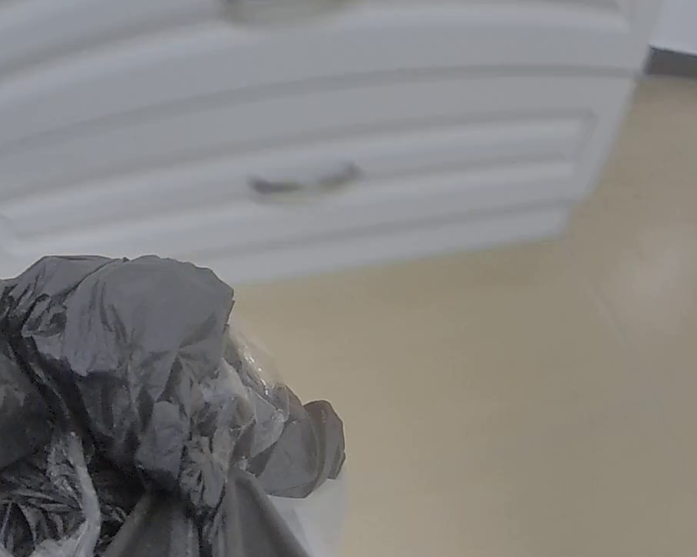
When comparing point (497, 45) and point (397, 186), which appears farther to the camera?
point (397, 186)

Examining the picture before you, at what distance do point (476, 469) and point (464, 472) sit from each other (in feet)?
0.043

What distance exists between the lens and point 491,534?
0.361 meters

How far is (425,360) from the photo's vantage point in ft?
1.556

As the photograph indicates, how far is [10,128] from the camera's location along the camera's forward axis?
0.247 meters

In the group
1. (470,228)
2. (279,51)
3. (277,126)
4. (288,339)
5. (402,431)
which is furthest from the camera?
(470,228)

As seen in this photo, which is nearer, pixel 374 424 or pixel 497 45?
pixel 497 45

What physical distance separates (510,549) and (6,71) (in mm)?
619

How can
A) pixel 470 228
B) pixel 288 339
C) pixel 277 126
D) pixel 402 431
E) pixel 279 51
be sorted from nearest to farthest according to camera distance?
pixel 279 51
pixel 277 126
pixel 402 431
pixel 288 339
pixel 470 228

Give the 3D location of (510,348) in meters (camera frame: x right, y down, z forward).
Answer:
(0.198, 0.082, 0.495)

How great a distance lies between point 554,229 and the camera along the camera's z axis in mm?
605

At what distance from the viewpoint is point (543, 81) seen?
0.388 meters

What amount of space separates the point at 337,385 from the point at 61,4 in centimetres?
44.3

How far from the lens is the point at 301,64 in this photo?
30.5 cm

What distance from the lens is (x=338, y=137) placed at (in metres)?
0.373

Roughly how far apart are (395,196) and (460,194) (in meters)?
0.085

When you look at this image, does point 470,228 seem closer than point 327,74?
No

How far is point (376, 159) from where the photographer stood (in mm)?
406

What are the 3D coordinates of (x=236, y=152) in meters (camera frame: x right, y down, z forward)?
(-0.099, -0.118, 0.351)

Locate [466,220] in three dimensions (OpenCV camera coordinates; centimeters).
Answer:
(15.2, -7.1, 52.6)

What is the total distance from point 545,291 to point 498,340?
0.377 feet

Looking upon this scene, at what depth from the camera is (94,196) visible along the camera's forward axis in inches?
13.09

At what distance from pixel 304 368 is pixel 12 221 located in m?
0.368
